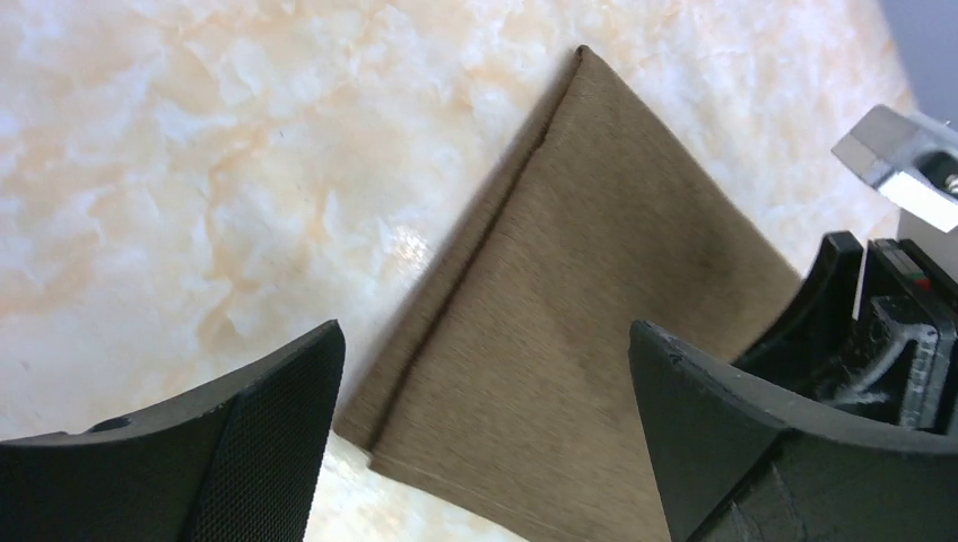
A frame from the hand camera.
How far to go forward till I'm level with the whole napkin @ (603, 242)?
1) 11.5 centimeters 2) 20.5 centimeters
1

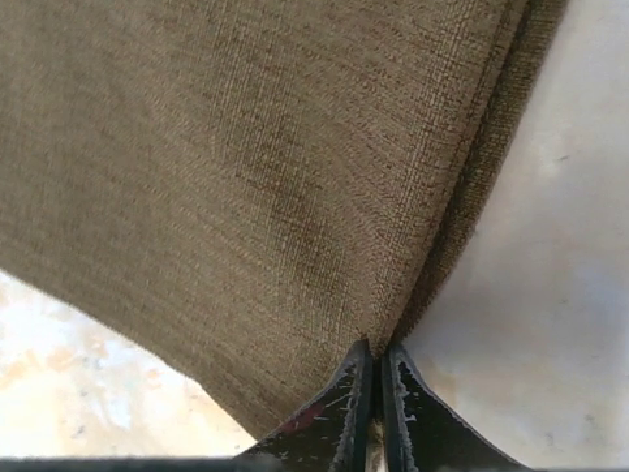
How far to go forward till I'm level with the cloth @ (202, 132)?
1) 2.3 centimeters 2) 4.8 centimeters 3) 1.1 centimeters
2

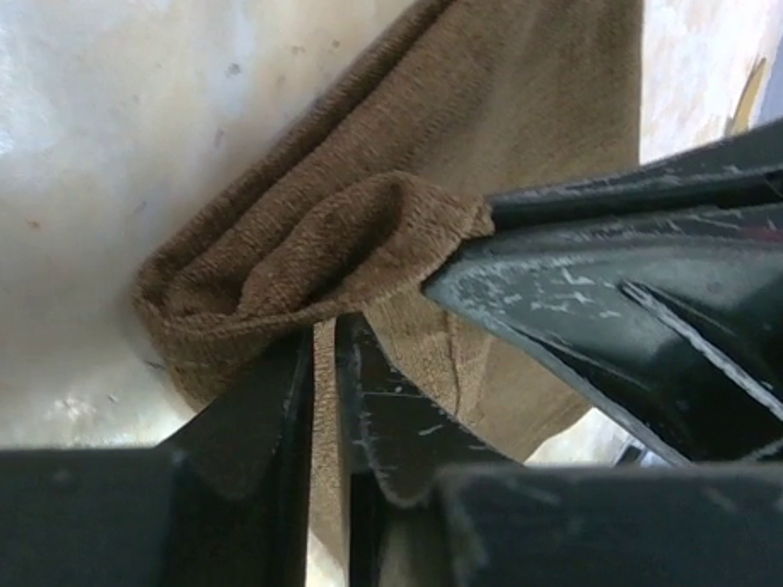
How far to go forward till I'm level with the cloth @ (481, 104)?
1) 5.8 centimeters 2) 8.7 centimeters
1

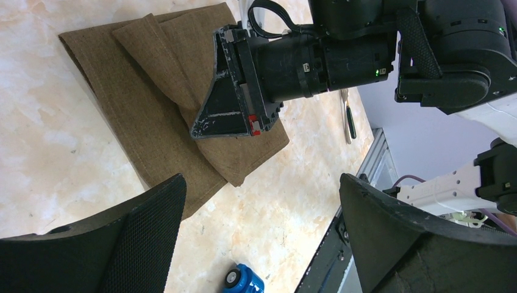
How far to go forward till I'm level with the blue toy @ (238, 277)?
1.4 centimeters

